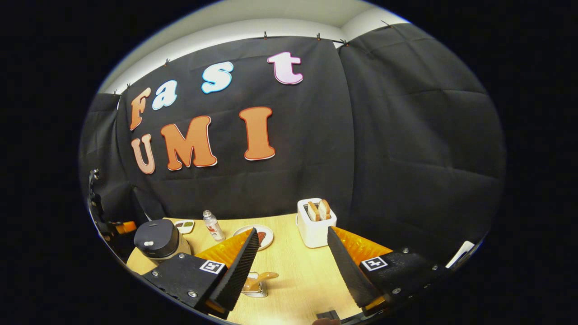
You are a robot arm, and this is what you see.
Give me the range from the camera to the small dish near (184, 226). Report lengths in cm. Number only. 63.6
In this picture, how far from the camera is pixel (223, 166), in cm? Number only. 73.1
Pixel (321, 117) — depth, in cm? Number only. 75.5
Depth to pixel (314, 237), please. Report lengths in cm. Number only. 46.1
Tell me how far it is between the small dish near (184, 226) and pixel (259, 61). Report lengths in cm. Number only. 121.8
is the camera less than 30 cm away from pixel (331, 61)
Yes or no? No.
